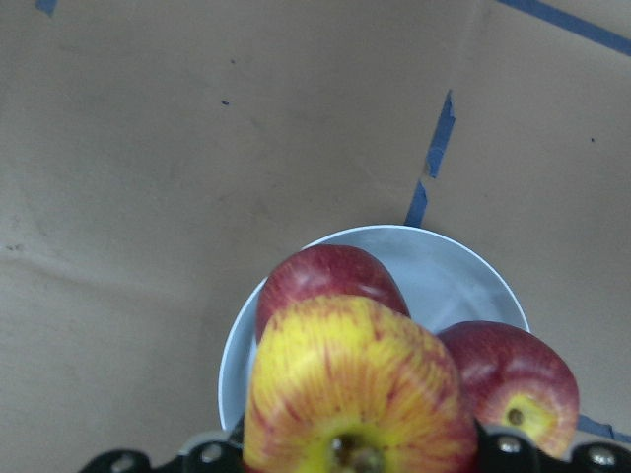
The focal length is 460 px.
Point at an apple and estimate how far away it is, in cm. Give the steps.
Position in the image: (356, 391)
Edges: (249, 383), (459, 383)
Size in pixels = 459 − 249 = 210 px
Real size ≈ 5.6 cm
Depth = focal length × real size / size in pixels = 460 × 5.6 / 210 = 12.3 cm
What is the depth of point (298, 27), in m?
0.263
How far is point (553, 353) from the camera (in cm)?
22.5
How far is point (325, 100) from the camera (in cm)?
26.6
